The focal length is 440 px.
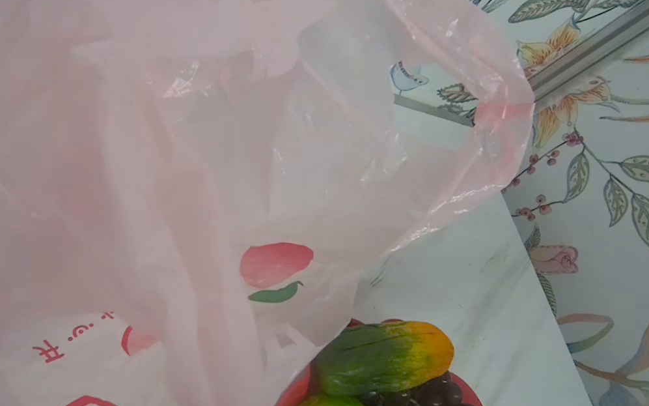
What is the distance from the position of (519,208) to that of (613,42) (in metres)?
0.27

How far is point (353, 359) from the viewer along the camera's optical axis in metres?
0.33

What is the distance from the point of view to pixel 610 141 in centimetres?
77.2

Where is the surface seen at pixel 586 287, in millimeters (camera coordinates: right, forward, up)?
(391, 774, -124)

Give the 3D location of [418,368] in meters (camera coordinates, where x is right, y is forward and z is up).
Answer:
(0.067, 0.351, -0.118)

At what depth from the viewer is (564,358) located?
0.69m

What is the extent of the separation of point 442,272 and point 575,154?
359mm

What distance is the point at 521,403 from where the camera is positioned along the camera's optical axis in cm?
57.8

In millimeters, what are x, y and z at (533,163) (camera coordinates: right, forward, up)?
(345, 847, 63)

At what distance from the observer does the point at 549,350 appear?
669mm

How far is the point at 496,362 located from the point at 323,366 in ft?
1.09

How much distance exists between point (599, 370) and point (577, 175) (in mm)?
280

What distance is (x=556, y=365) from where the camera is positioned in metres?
0.67

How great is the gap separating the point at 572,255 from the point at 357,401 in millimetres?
581

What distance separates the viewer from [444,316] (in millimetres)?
555

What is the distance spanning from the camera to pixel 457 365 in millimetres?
530

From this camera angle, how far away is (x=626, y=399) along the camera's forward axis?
0.73 m
